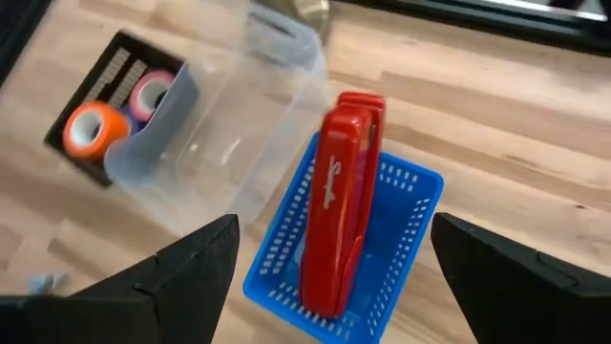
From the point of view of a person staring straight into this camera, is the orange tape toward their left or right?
right

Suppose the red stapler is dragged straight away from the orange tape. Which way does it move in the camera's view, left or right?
right

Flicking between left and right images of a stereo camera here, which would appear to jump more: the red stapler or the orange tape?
the red stapler

